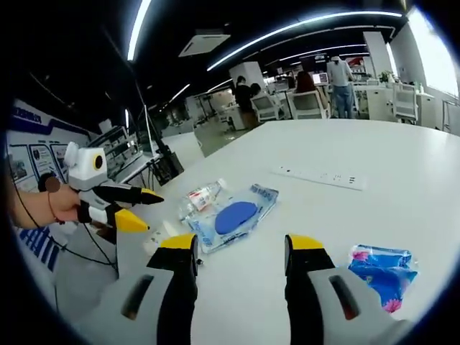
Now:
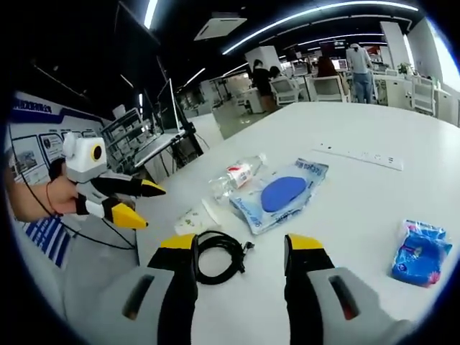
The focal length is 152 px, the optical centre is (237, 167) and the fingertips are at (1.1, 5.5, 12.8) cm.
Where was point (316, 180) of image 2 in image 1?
[266, 205]
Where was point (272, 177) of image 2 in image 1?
[228, 201]
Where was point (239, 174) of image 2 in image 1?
[198, 199]
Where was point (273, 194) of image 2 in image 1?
[225, 218]
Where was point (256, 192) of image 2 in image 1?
[212, 216]
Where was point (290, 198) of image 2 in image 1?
[240, 222]
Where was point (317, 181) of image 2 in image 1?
[266, 206]
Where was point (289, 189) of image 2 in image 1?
[240, 213]
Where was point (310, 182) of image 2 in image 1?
[260, 207]
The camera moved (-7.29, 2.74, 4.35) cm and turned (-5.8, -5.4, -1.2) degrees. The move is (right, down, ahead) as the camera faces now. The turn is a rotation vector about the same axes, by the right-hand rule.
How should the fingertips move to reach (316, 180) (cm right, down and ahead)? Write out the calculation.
Same point in image 1: (266, 205)
Lens distortion: too large to triangulate
Estimated depth ≈ 29.5 cm
Right of the camera ≈ 16.9 cm
Down from the camera ≈ 2.8 cm
Offset = (right, down, depth) − fingertips = (16.9, 2.8, 29.5) − (1.1, 5.5, 12.8) = (15.8, -2.7, 16.7) cm
Between the fingers? no
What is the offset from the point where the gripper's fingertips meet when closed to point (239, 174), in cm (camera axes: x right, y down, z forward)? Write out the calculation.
Same point in image 1: (198, 199)
Lens distortion: too large to triangulate
Estimated depth ≈ 37.2 cm
Right of the camera = (x − centre x) × depth / focal length = (239 − 237) × 37.2 / 152 = 0.5 cm
Down from the camera = (y − centre y) × depth / focal length = (174 − 167) × 37.2 / 152 = 1.7 cm
Offset = (right, down, depth) − fingertips = (0.5, 1.7, 37.2) − (1.1, 5.5, 12.8) = (-0.6, -3.8, 24.4) cm
Between the fingers? no
